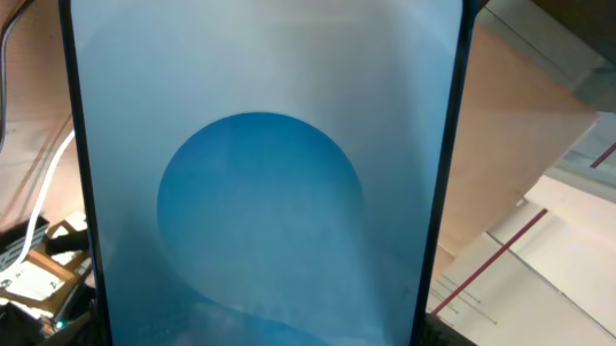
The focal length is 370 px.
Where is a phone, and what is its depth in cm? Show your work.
Position in the image: (267, 102)
Edges: (85, 200), (443, 200)
Size in pixels = 443 − 85 = 358 px
Physical size ≈ 7.6 cm
Depth = focal length × physical size ÷ size in pixels = 370 × 7.6 ÷ 358 = 7.9 cm
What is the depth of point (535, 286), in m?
2.654
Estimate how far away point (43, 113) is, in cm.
45.4
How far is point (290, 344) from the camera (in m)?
0.089
